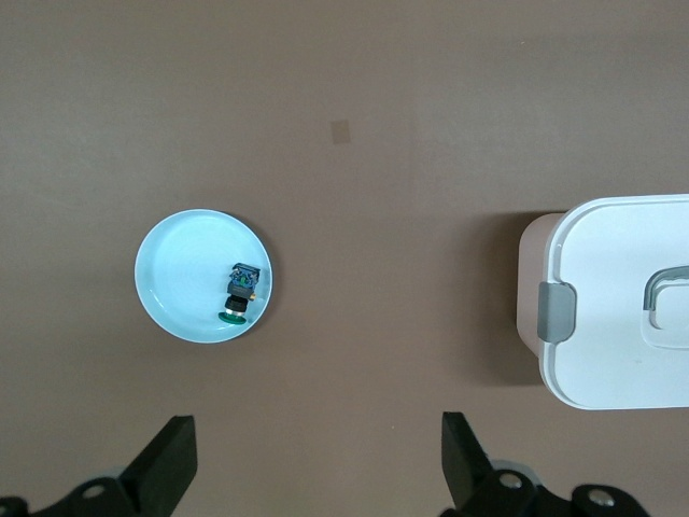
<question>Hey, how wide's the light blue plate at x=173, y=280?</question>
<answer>18.6 centimeters</answer>
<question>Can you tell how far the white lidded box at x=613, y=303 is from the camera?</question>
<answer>43.6 centimeters</answer>
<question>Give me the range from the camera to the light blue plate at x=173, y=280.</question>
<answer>57.7 centimeters</answer>
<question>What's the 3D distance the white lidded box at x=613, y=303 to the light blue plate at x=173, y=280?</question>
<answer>54.0 centimeters</answer>
